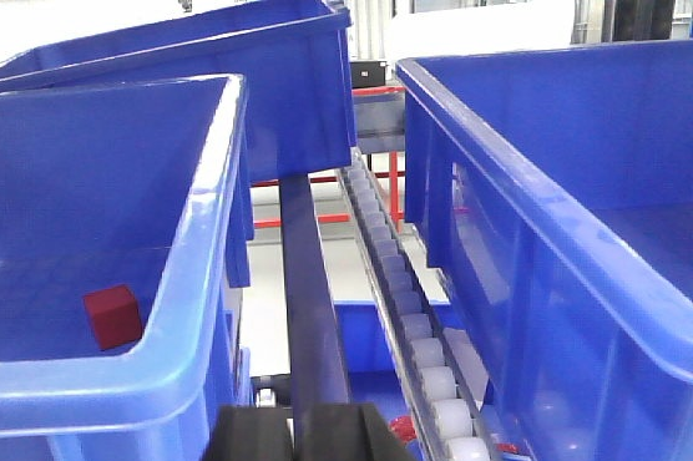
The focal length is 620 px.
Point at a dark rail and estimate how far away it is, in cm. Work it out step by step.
Position in the image: (312, 300)
Endpoints: (285, 304), (331, 301)
Apparent span = √((331 − 285)² + (304 − 301)²) = 46 px
Actual span ≈ 3.7 cm
Depth = focal length × actual span ÷ apparent span = 620 × 3.7 ÷ 46 = 49.9 cm
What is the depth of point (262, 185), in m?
0.754
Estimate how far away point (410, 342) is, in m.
0.484
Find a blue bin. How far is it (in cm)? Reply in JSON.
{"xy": [182, 363], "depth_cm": 17.8}
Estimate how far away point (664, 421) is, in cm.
21.2
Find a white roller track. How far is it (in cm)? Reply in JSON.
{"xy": [419, 363], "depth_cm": 46.2}
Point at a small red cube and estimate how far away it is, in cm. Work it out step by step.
Position in the image: (112, 315)
Endpoints: (107, 289), (123, 345)
Apparent span = √((123 − 107)² + (345 − 289)²) = 58 px
Actual span ≈ 4.7 cm
Depth = focal length × actual span ÷ apparent span = 620 × 4.7 ÷ 58 = 50.2 cm
